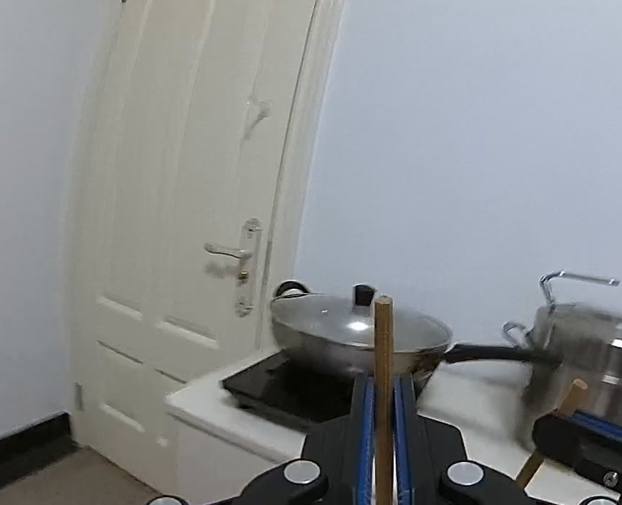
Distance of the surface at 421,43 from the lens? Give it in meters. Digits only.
0.930

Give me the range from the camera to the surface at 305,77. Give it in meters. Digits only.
1.051

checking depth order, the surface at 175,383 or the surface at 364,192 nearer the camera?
surface at 364,192

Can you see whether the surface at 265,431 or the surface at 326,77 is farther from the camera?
surface at 326,77

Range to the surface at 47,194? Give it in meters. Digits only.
1.398

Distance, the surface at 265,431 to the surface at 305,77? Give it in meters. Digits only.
0.824

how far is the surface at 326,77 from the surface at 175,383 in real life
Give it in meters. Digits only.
0.985

